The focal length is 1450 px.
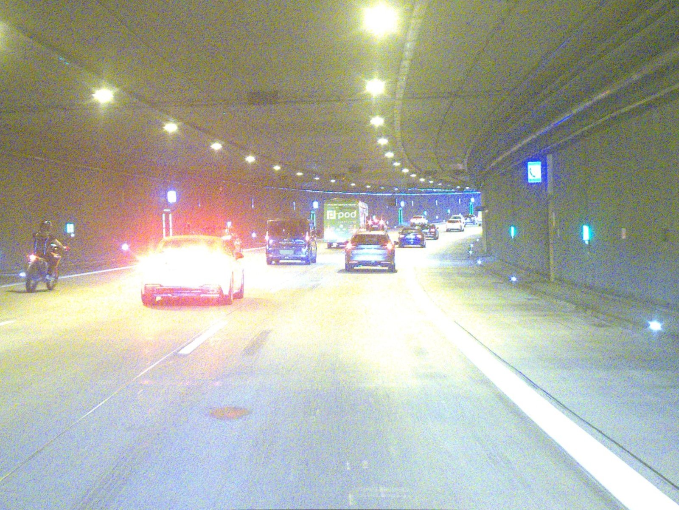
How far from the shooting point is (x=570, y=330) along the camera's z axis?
22612mm

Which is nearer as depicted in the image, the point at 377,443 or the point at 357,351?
the point at 377,443

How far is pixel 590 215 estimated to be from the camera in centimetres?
3444

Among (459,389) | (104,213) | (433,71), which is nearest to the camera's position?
(459,389)

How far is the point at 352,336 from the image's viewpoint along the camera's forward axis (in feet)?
68.0

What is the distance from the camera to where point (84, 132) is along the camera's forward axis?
1963 inches

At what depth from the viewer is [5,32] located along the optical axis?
937 inches

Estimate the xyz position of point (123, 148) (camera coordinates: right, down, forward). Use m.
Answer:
(-8.65, -4.25, 58.24)

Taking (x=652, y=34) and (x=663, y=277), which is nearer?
(x=652, y=34)

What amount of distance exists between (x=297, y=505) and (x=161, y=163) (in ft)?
202

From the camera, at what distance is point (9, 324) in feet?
74.3

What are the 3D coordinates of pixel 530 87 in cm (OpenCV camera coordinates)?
(501, -436, 3822)

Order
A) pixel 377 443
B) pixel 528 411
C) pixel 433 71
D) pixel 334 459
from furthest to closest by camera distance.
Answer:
1. pixel 433 71
2. pixel 528 411
3. pixel 377 443
4. pixel 334 459

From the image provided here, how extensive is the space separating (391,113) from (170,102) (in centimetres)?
877

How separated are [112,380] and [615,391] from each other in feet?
16.1

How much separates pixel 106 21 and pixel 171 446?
15.2 meters

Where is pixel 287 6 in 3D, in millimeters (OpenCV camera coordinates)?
(-831, -3953, 23286)

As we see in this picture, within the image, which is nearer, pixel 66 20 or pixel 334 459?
pixel 334 459

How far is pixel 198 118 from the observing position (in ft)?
151

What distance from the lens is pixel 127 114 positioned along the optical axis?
43215 millimetres

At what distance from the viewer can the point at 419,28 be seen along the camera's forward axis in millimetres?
26149

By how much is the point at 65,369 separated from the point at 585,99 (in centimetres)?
1943

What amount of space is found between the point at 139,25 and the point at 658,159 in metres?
9.38
